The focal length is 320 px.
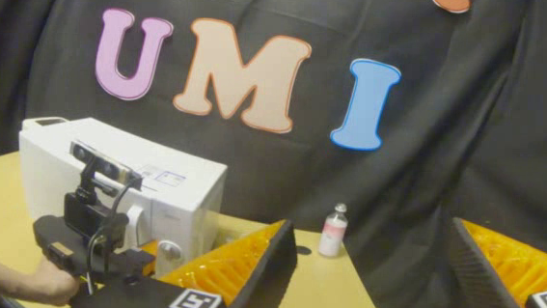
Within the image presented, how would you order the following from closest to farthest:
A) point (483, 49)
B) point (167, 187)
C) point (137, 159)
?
point (167, 187) → point (137, 159) → point (483, 49)

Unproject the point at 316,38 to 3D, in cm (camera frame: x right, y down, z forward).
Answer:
(11.9, -39.0, 85.8)

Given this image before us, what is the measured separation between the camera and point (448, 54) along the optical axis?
2.751 ft

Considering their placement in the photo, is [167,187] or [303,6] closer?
[167,187]

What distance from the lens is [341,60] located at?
87.2cm

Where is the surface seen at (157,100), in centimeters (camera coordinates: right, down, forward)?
(-38.2, -16.7, 93.7)

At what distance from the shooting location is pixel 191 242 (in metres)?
0.554

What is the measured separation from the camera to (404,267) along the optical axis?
3.487ft

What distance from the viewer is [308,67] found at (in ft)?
2.902

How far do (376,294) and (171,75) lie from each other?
1188 millimetres

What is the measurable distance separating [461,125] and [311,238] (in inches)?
26.37

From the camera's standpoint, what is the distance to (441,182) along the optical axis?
3.122 ft

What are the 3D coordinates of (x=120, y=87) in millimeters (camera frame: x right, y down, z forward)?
(-525, -205, 913)

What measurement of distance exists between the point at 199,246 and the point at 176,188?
0.485ft

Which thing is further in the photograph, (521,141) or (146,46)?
(146,46)

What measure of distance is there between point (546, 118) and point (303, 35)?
78.6 cm

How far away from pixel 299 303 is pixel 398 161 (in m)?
0.589

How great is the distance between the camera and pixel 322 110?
0.915 m

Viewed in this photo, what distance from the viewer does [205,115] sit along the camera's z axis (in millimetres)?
940

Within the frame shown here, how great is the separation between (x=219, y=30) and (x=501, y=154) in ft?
3.219

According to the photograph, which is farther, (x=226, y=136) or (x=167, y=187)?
(x=226, y=136)

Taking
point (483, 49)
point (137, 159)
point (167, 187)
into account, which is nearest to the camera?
point (167, 187)

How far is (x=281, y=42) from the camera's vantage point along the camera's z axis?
86.6 centimetres
